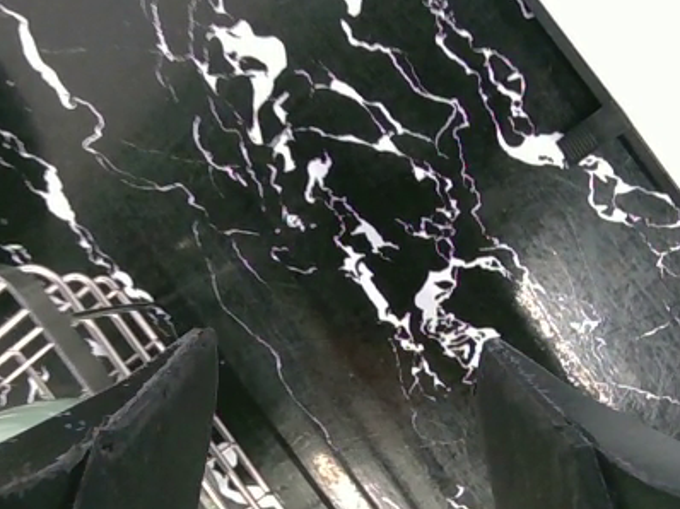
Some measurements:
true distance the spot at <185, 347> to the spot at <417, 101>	8.0 in
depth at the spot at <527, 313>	12.0 in
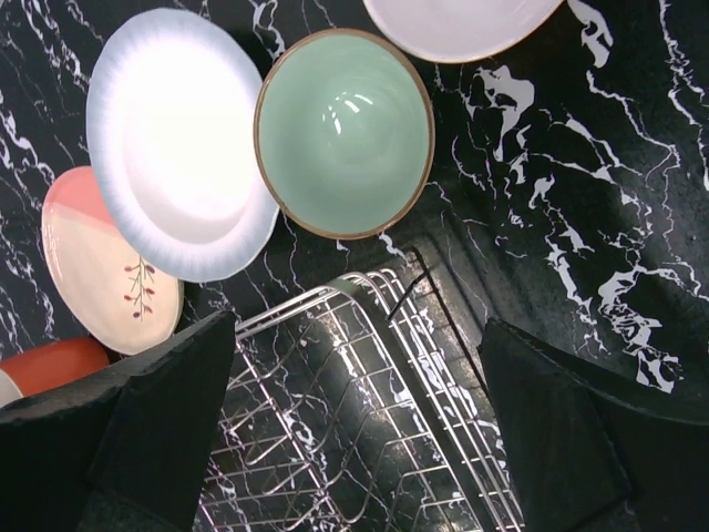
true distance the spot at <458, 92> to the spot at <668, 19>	4.5 in
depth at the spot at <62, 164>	18.5 in
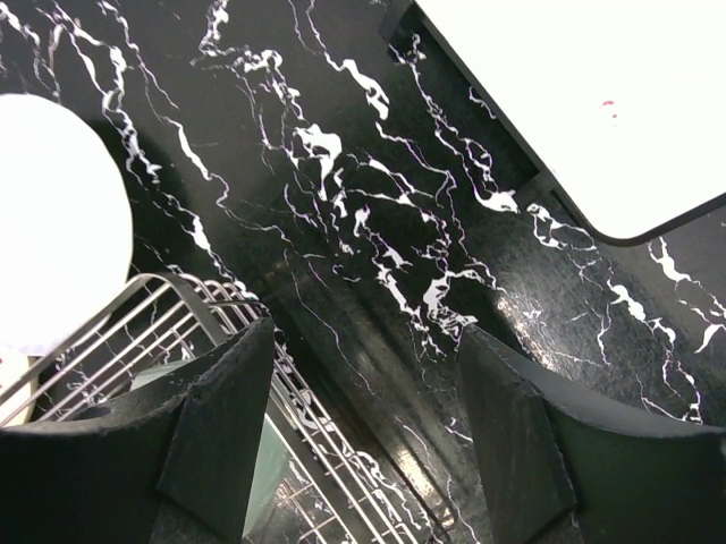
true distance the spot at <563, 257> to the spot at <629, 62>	5.0 in
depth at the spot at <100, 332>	15.5 in
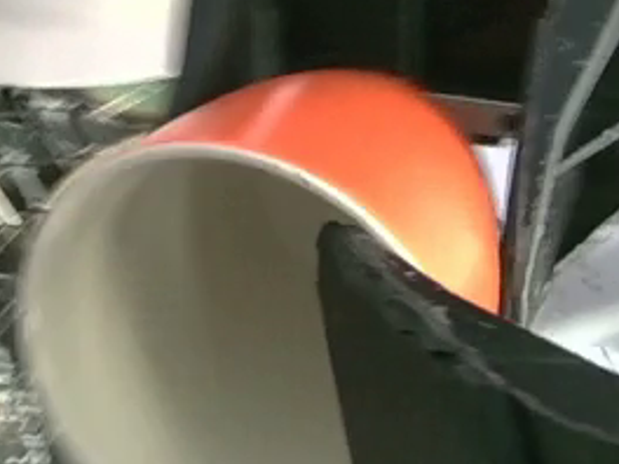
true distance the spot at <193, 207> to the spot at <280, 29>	3.3 in
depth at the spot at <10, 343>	18.9 in
